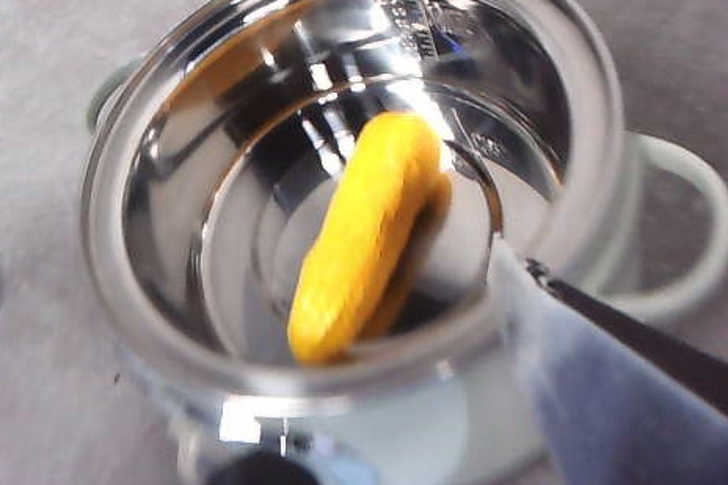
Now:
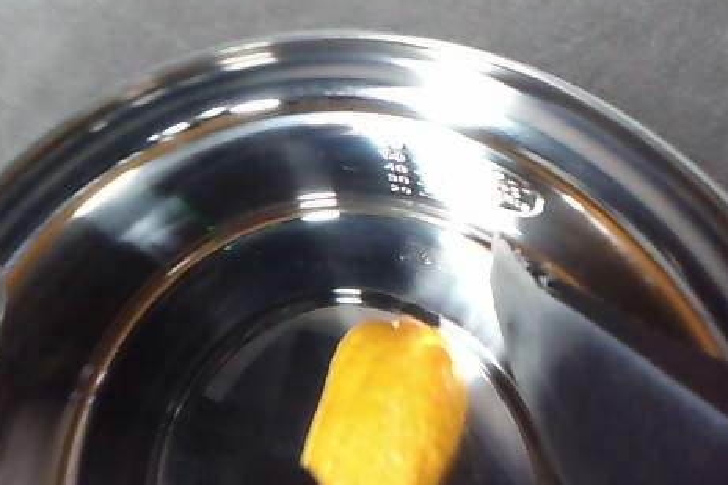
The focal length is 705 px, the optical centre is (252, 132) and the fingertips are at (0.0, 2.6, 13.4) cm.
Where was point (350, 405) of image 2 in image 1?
[368, 142]
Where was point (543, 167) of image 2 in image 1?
out of view
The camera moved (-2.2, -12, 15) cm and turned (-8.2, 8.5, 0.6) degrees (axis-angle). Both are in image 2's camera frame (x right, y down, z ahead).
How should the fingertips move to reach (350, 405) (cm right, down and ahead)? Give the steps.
Same point in image 1: (368, 142)
Lens distortion: small
Corrected for the turn = (368, 142) rotated by (8.2, -8.5, -0.6) degrees = (262, 40)
Parallax in y = 40 - 405 = -365 px
Pixels from centre = 40 - 132 = -92 px
Depth = (focal length * move down - pixels from centre * move ahead) / parallax = (705 * (-12) - (-92) * 15) / (-365) = (-8460 - (-1380)) / (-365) = -7080 / (-365) = 19.4 cm
Right of the camera = (x - centre x) * depth / focal length = (350 - 252) * 19.4 / 705 = 2.7 cm
Down from the camera = (y - centre y) * depth / focal length = (405 - 132) * 19.4 / 705 = 7.5 cm
From the fingertips = (right, down, depth) - fingertips = (2.7, 7.5, 19.4) - (0.0, 2.6, 13.4) = (2.7, 4.9, 6.0) cm
If I closed now, would that point be between the fingertips? no
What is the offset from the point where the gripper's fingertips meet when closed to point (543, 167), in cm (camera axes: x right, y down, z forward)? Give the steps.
Same point in image 1: out of view, so can't triangulate
Depth by eye ≈ 18.4 cm
Right of the camera = (x - centre x) * depth / focal length = (543 - 252) * 18.4 / 705 = 7.6 cm
Down from the camera = (y - centre y) * depth / focal length = (167 - 132) * 18.4 / 705 = 0.9 cm
From the fingertips = (right, down, depth) - fingertips = (7.6, 0.9, 18.4) - (0.0, 2.6, 13.4) = (7.6, -1.7, 5.0) cm
If I closed now, would that point be between the fingertips? no
